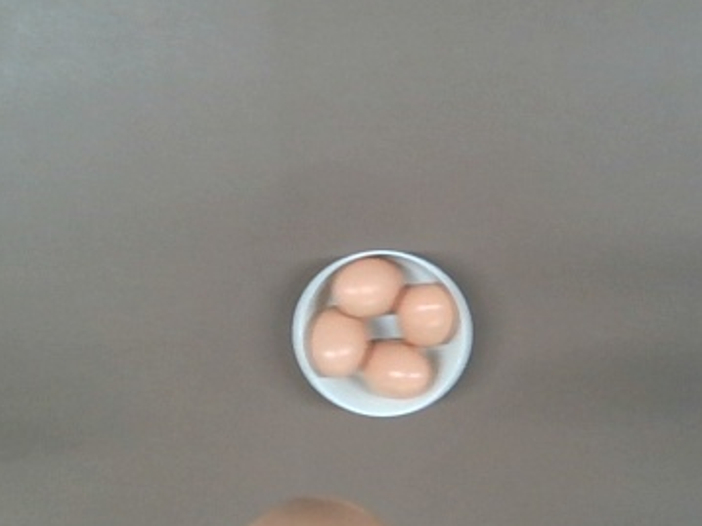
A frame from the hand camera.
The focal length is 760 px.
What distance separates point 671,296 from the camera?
548 mm
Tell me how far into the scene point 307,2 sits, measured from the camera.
521 mm
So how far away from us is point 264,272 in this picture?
560 mm
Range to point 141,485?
603 mm
